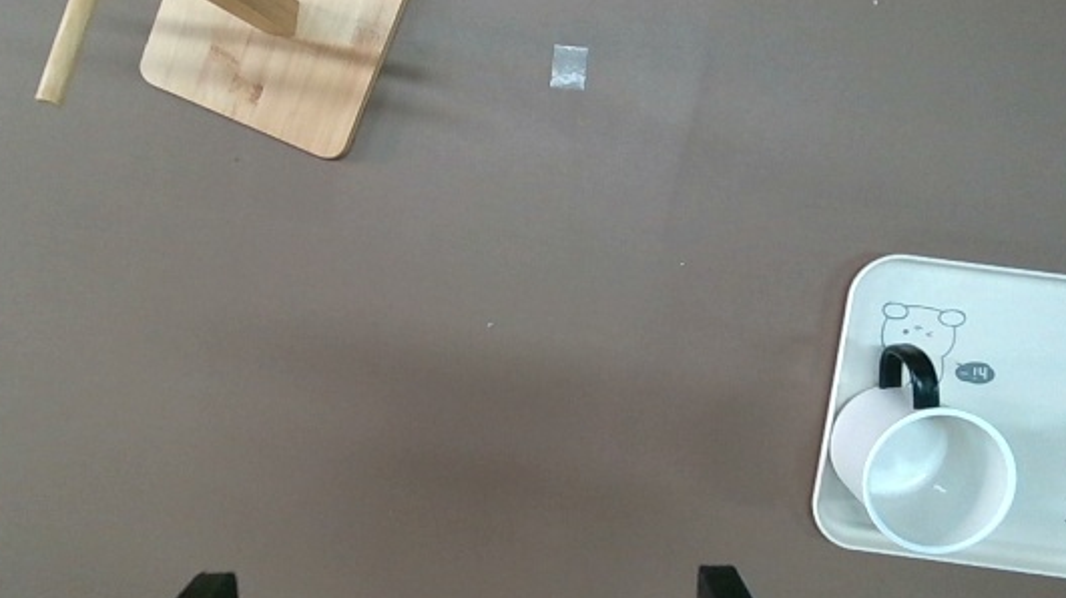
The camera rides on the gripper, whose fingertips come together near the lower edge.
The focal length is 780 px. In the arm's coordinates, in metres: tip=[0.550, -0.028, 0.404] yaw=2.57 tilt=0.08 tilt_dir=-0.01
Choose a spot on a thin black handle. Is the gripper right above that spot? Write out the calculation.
Thin black handle: at (910, 356)
Spot straight below the gripper: (544, 307)
Error right in the picture ≈ 0.238 m
Error up in the picture ≈ -0.028 m
Picture right, in the arm's axes = (cos(yaw), sin(yaw)) = (cos(2.57), sin(2.57)) = (-0.841, 0.541)
Picture up, in the arm's axes = (-sin(yaw), cos(yaw)) = (-0.541, -0.841)
Move = error right × picture right + error up × picture up = 0.238 × (-0.841, 0.541) + (-0.028) × (-0.541, -0.841) = (-0.185, 0.152) m
New position = tip + move = (0.550, -0.028) + (-0.185, 0.152) = (0.365, 0.124) m
Length of the move = √((-0.185)² + 0.152²) = 0.239 m
Lined up (within 0.02 m)? 0.239 ≥ 0.02, so no
